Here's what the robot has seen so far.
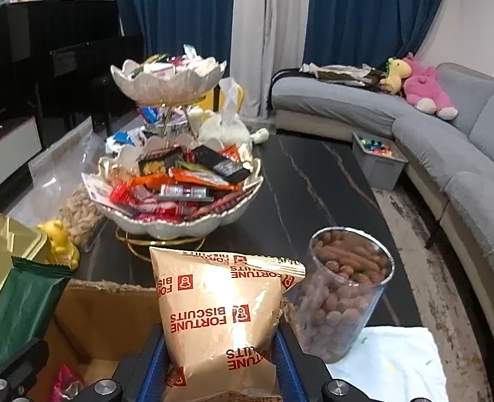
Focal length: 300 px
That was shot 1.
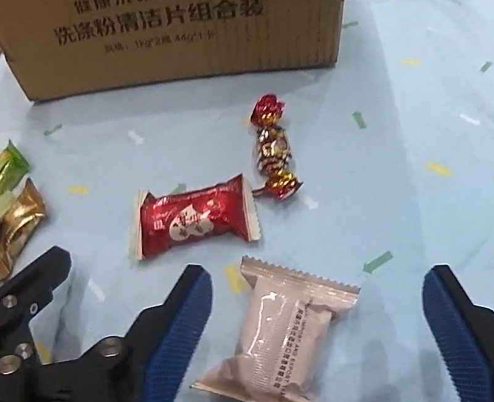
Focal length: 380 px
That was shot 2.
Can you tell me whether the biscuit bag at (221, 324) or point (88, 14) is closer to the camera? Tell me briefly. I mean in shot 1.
the biscuit bag at (221, 324)
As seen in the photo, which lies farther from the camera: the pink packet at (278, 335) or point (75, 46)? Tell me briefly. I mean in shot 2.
Point (75, 46) is further.
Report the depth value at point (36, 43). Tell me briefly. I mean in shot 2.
It's about 20.9 centimetres away.
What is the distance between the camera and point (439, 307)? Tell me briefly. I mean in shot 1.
Looks like 90.1 centimetres.
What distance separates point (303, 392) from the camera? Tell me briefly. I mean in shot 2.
Looks like 13.2 centimetres.
